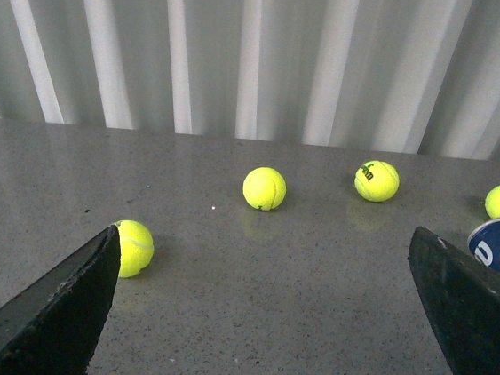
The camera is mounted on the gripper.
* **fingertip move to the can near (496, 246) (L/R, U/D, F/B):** Right by 295 millimetres, down by 210 millimetres, forward by 223 millimetres.
